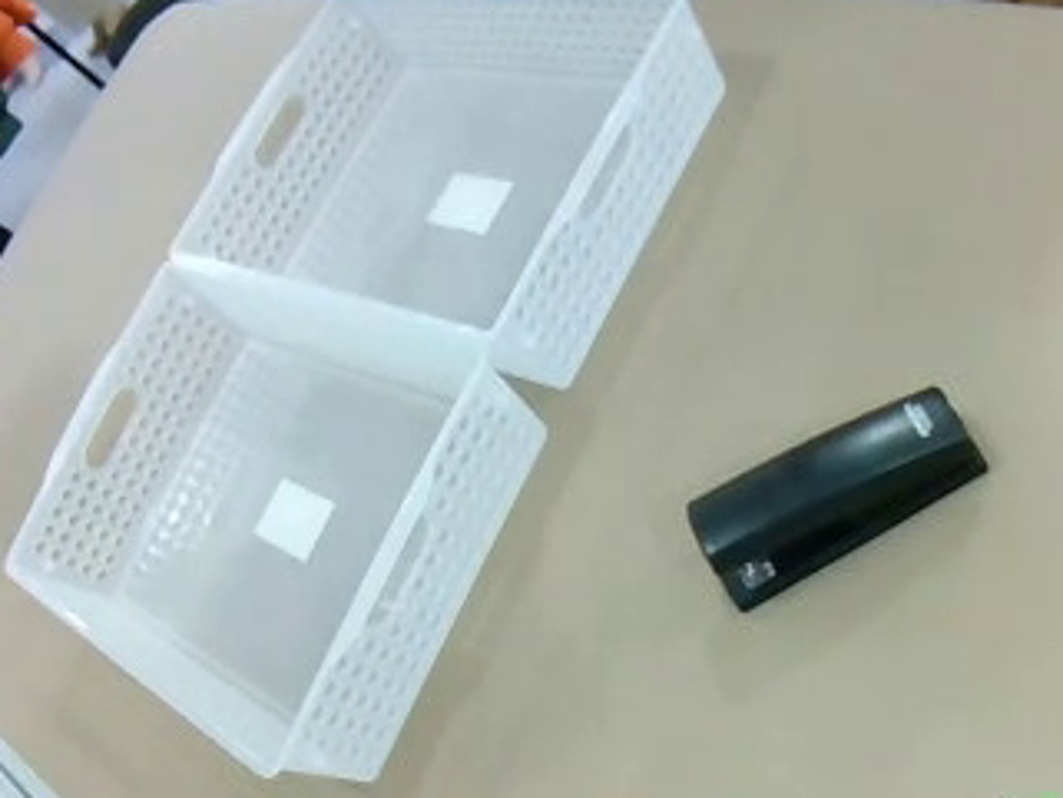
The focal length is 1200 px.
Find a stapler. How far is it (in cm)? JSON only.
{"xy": [839, 498], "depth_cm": 45.7}
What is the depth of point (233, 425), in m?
0.703
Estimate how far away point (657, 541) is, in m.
0.533
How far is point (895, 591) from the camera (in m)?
0.472
